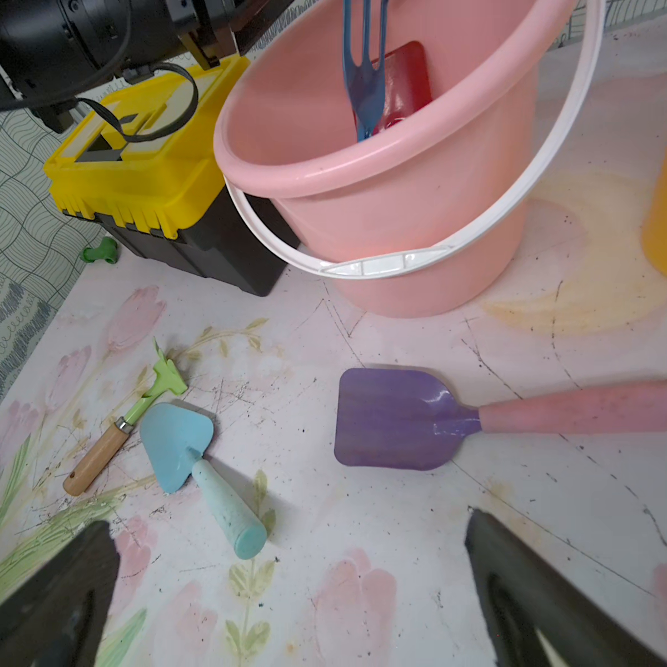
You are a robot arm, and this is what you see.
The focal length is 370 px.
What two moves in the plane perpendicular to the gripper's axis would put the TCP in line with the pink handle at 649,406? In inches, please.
right by 7.5in / down by 1.4in
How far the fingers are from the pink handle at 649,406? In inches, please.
8.5in
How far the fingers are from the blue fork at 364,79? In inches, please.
12.7in
